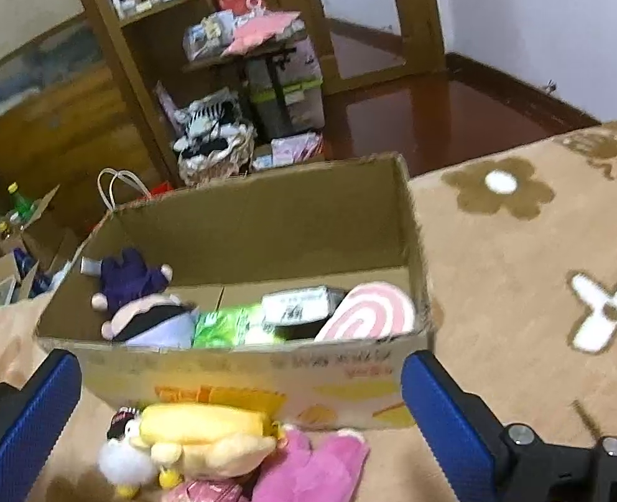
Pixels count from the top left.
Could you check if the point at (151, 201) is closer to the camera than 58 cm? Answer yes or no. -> yes
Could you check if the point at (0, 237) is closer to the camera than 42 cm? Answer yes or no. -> no
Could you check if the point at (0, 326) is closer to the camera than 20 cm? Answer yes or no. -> no
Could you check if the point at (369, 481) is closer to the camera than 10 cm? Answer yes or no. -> no
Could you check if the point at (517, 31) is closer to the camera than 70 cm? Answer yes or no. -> no
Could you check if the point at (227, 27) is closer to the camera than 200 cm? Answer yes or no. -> yes
